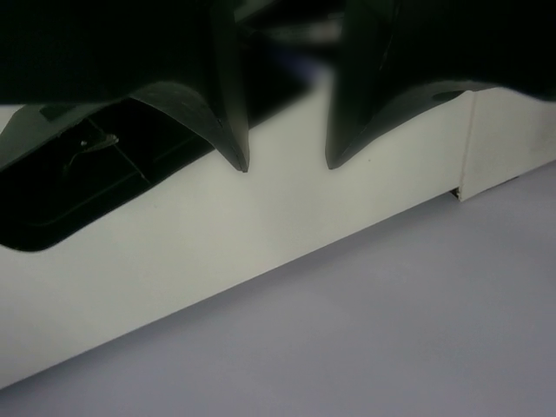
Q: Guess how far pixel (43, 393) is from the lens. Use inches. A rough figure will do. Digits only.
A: 16
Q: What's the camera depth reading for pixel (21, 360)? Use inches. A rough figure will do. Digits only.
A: 15
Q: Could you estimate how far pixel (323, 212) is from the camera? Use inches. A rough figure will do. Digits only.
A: 16
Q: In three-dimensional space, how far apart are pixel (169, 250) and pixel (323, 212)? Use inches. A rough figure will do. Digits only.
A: 7
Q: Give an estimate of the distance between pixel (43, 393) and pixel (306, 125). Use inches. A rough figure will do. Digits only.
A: 18
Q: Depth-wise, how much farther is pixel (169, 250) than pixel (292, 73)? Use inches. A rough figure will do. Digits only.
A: 6
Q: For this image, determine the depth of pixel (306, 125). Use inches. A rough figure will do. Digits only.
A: 13
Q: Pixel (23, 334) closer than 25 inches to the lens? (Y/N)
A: Y
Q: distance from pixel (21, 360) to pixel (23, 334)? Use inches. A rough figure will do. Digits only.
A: 2
